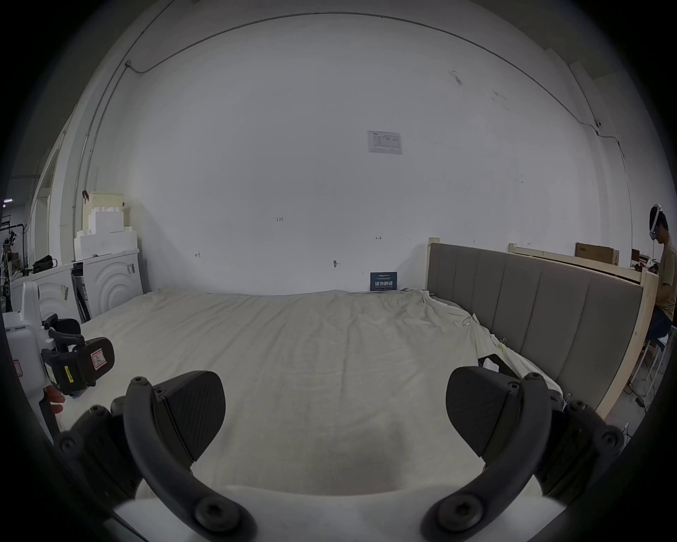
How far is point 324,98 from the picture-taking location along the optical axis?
1.016m

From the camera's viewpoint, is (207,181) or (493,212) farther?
(493,212)

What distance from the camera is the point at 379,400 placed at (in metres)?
0.381

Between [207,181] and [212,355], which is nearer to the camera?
[212,355]

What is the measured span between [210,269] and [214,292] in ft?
0.546

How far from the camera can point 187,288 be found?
4.022ft

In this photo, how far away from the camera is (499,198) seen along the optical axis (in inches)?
45.69

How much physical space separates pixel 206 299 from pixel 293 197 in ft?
2.666

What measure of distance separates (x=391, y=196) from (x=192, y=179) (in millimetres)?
1390

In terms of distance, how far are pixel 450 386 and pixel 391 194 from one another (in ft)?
4.046

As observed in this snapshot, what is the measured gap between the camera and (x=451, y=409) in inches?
2.85

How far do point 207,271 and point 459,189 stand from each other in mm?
1836

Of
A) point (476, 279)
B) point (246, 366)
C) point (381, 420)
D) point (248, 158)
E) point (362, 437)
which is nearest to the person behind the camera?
point (362, 437)

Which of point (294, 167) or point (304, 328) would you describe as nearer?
point (304, 328)

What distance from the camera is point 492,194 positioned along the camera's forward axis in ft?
3.790

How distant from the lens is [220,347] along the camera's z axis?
21.96 inches

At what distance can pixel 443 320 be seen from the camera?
712mm

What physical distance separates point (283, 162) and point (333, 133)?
36.7cm

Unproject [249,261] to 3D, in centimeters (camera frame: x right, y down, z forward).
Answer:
(-57.7, -6.5, 120.8)

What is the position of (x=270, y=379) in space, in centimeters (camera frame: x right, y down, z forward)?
(-17.4, 27.6, 44.8)

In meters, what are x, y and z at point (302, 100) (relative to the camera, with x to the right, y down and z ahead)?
(-0.243, -1.150, 1.015)

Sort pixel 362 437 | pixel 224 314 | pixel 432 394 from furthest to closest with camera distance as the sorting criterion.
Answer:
pixel 224 314
pixel 432 394
pixel 362 437

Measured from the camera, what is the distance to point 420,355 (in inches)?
20.56
